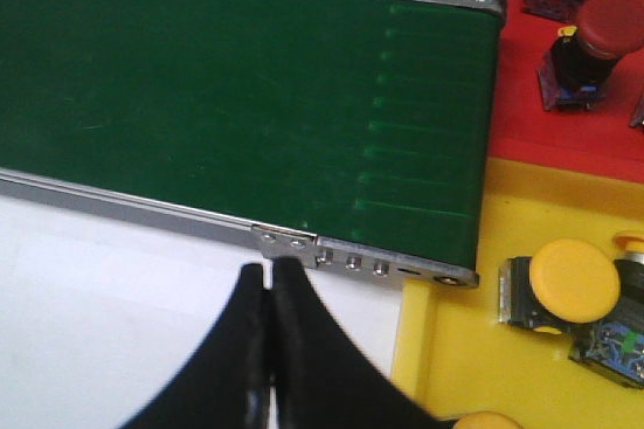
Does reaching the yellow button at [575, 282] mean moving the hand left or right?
right
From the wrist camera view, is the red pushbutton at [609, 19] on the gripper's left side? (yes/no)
no
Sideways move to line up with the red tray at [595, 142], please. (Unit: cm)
right: 20.4 centimetres
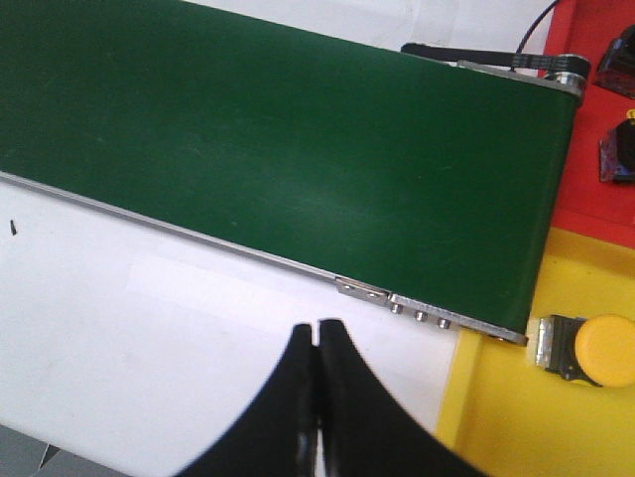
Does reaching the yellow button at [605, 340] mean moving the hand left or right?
right
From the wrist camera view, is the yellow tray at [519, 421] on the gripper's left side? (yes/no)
no
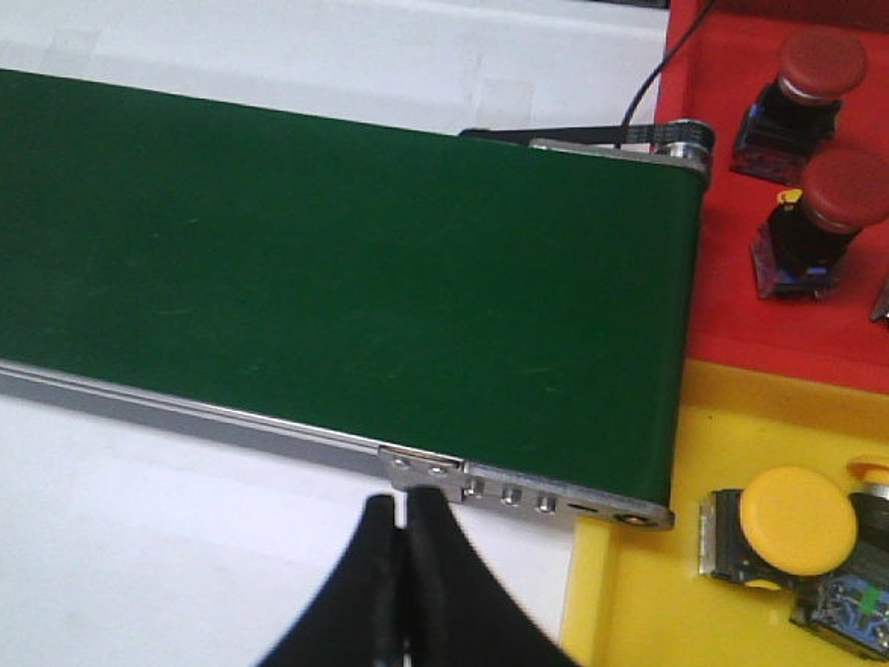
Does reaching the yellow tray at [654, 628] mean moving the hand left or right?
right
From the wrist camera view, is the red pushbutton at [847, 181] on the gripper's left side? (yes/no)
no
